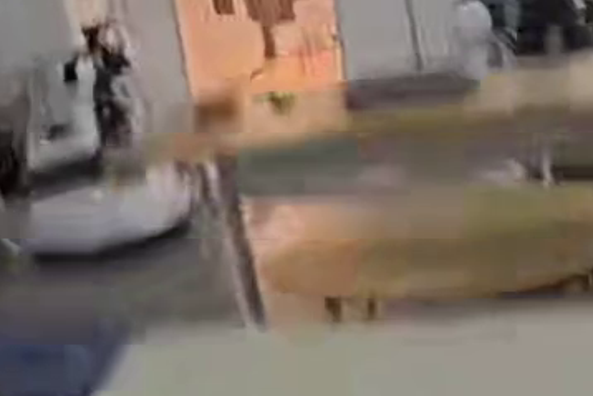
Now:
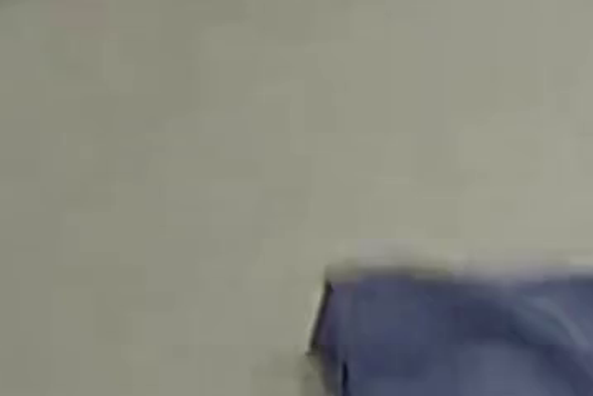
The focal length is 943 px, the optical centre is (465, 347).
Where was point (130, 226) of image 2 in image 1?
out of view
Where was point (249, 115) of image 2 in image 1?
out of view
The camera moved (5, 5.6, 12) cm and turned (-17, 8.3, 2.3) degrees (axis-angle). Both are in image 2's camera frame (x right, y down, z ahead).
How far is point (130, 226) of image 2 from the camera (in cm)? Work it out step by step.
Match in image 1: out of view, so can't triangulate
Estimated depth ≈ 44.8 cm
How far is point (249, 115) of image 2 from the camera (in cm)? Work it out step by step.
Match in image 1: out of view, so can't triangulate
Estimated depth ≈ 53.6 cm
